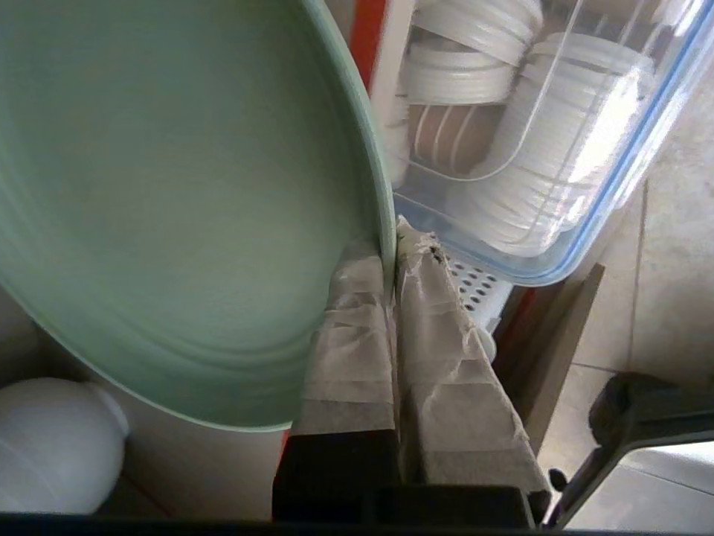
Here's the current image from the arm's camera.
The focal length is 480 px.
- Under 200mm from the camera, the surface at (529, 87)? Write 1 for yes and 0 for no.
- 0
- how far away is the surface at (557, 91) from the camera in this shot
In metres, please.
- Depth: 0.303m.
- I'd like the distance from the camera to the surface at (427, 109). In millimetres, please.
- It's roughly 354mm from the lens.
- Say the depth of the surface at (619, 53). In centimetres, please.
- About 27.0cm from the camera.
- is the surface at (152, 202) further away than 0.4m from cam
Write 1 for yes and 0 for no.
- 0
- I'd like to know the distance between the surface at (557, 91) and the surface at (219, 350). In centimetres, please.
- Roughly 25.7cm.
